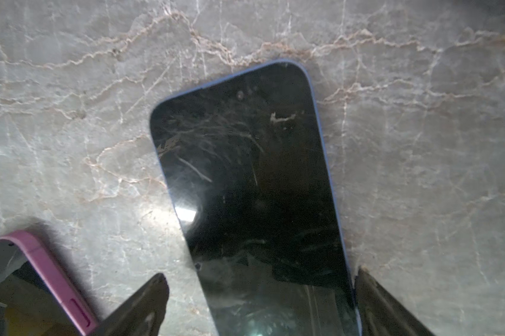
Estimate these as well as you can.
The gripper, to aim squarely at the blue-edged phone at 244,184, must move in the image up.
Laterally, the blue-edged phone at 244,184 lies away from the gripper tips by 5 millimetres left.
In the gripper's forward direction, the gap from the tips to the blue-edged phone at 244,184 measures 16 millimetres.
